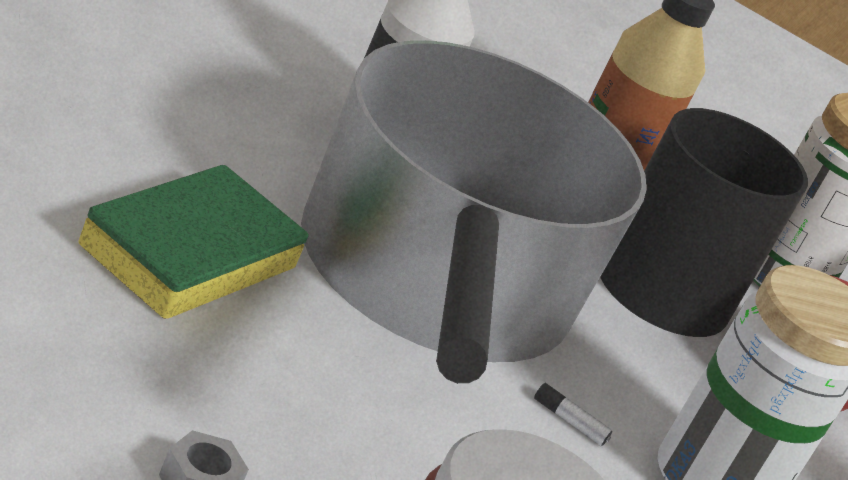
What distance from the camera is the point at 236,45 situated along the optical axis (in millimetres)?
1207

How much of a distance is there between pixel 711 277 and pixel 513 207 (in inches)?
4.99

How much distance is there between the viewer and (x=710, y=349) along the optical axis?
1.13 m

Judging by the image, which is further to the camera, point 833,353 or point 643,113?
point 643,113

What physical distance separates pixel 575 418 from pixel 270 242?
0.603 feet

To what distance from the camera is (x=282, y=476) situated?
2.940 ft

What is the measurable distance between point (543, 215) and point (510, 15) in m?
0.29

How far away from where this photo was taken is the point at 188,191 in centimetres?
101.2

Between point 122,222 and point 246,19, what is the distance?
0.30 meters

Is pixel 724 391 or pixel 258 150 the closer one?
pixel 724 391

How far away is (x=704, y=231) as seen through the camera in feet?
3.57

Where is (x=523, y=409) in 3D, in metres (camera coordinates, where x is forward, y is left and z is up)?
(1.010, -0.052, -0.089)

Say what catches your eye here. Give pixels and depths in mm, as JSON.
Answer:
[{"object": "pot", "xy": [491, 158], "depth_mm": 1142}, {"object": "battery", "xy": [573, 414], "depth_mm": 1008}]

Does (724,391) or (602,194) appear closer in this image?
(724,391)

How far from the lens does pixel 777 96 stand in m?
1.45

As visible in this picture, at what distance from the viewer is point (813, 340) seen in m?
0.93

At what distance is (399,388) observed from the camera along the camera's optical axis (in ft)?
3.23

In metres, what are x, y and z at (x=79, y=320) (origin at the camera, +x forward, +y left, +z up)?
(0.932, 0.167, -0.039)
